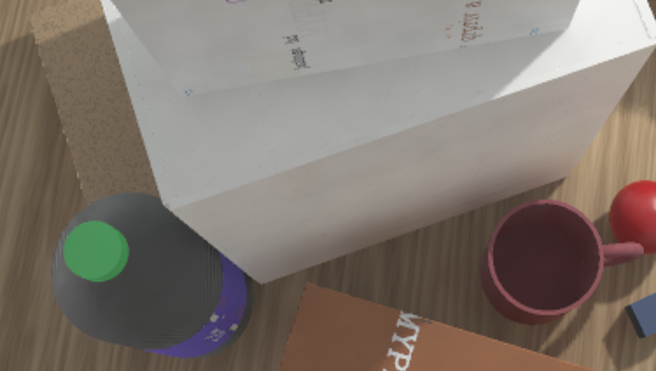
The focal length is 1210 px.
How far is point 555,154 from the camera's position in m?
0.823

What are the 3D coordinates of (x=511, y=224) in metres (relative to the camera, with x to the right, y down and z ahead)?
(0.140, 0.030, 0.913)

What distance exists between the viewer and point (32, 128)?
98.3cm

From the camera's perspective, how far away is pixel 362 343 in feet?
2.592

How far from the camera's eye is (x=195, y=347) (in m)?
0.840

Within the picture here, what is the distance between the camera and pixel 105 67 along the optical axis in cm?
95.0

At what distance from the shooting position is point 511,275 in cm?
93.2

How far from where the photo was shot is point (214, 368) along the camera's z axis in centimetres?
93.9

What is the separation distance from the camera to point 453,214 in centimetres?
93.5

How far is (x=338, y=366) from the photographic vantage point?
78.9 cm
